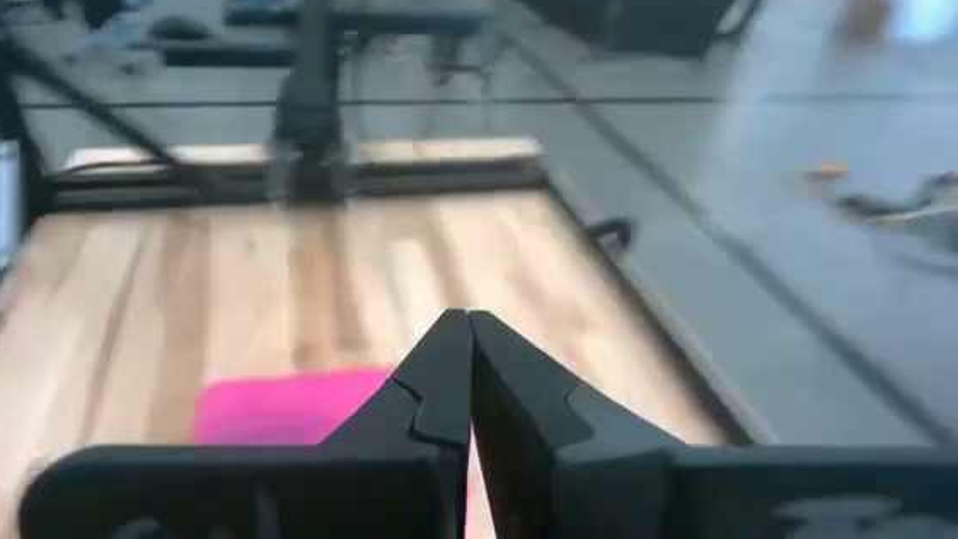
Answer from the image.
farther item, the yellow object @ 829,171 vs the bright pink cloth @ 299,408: the yellow object
